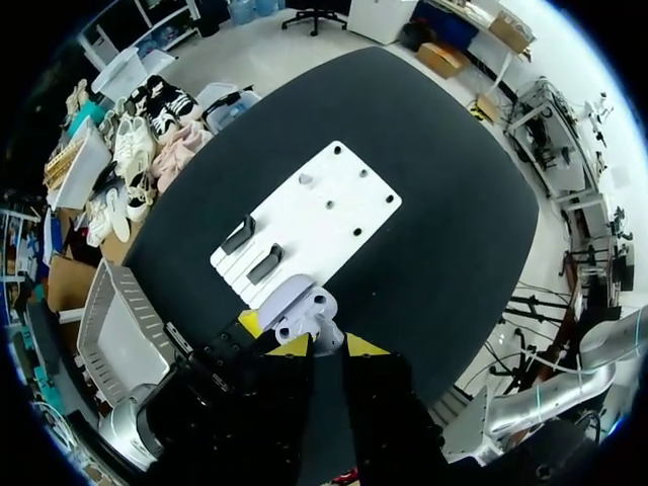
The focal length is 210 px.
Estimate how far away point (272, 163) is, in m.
0.34
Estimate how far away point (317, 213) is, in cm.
32.7
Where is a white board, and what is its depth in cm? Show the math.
Pixel: (334, 197)
Edge pixels: (269, 196), (340, 266)
Size in the image = sqrt((340 - 269)^2 + (266 - 196)^2) = 100 px
Physical size ≈ 15.9 cm
Depth = focal length * physical size / size in the image = 210 * 15.9 / 100 = 33.4 cm
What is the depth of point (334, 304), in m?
0.14
